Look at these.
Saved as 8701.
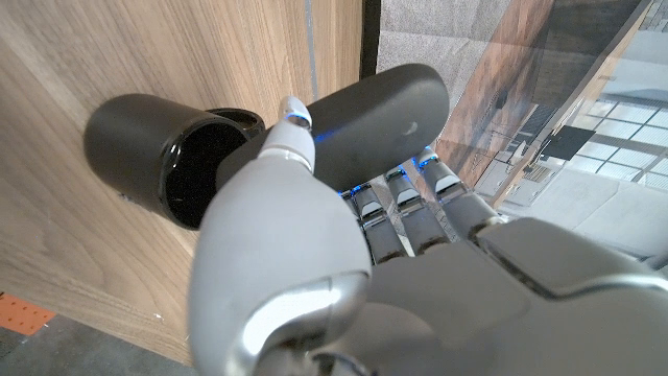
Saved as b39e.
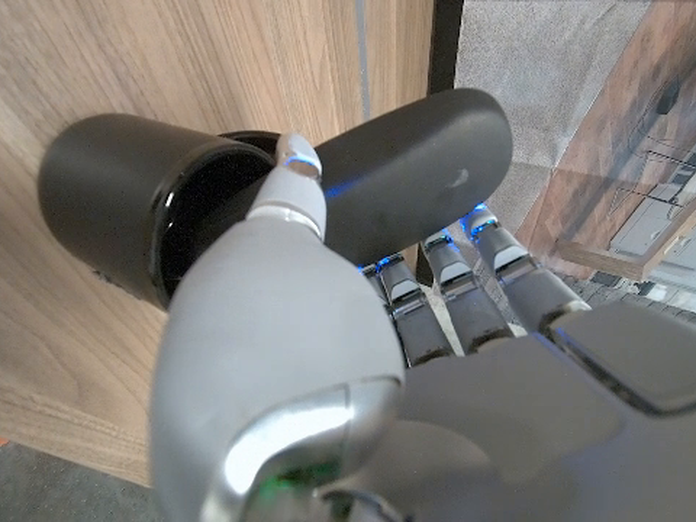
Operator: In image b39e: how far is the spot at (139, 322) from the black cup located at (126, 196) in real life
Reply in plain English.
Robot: roughly 14.5 cm
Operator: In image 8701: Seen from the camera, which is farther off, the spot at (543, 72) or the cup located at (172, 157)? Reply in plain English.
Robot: The spot at (543, 72).
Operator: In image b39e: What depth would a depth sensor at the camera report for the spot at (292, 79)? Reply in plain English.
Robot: About 32.2 cm from the camera.
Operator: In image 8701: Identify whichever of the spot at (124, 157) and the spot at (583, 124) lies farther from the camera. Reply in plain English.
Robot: The spot at (583, 124).
